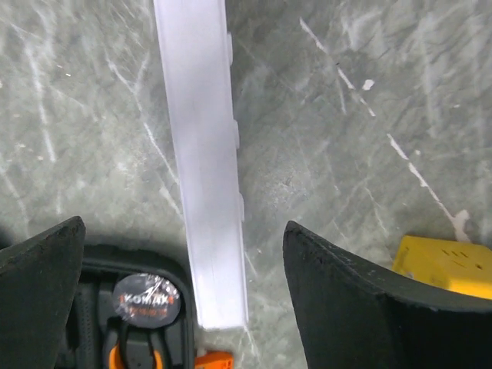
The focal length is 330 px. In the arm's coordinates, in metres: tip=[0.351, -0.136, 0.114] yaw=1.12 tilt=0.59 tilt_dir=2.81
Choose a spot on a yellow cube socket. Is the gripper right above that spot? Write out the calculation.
Yellow cube socket: at (460, 267)
Where the gripper would land: (189, 208)
Error right in the picture ~ 0.171 m
Error up in the picture ~ -0.048 m
Picture right, in the arm's axes = (cos(yaw), sin(yaw)) = (cos(1.12), sin(1.12)) = (0.436, 0.900)
Picture up, in the arm's axes = (-sin(yaw), cos(yaw)) = (-0.900, 0.436)
Move = error right * picture right + error up * picture up = 0.171 * (0.436, 0.900) + (-0.048) * (-0.900, 0.436) = (0.118, 0.133) m
Goal = tip + move = (0.351, -0.136) + (0.118, 0.133) = (0.469, -0.003) m
Length of the move = sqrt(0.118**2 + 0.133**2) = 0.178 m
Lined up (within 0.02 m)? 0.178 >= 0.02, so no
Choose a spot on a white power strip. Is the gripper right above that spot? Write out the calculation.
White power strip: at (194, 38)
Where the gripper would land: (189, 208)
Error right in the picture ~ 0.002 m
Error up in the picture ~ 0.080 m
Picture right, in the arm's axes = (cos(yaw), sin(yaw)) = (cos(1.12), sin(1.12)) = (0.436, 0.900)
Picture up, in the arm's axes = (-sin(yaw), cos(yaw)) = (-0.900, 0.436)
Move = error right * picture right + error up * picture up = 0.002 * (0.436, 0.900) + 0.080 * (-0.900, 0.436) = (-0.071, 0.037) m
Goal = tip + move = (0.351, -0.136) + (-0.071, 0.037) = (0.280, -0.099) m
Length of the move = sqrt((-0.071)**2 + 0.037**2) = 0.080 m
Lined up (within 0.02 m)? 0.080 >= 0.02, so no
